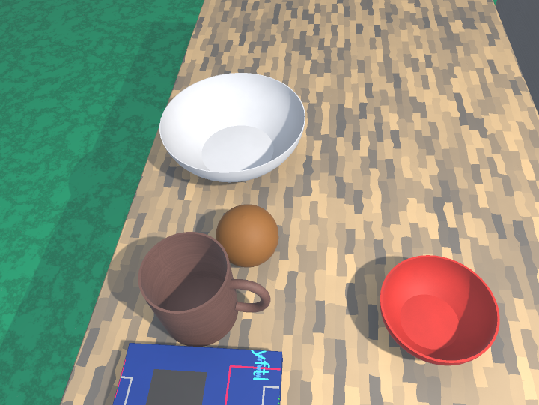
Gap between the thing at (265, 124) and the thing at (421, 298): 191 millimetres
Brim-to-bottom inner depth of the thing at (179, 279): 90 millimetres
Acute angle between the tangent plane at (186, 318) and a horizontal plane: 90°
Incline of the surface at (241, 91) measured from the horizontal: 58°
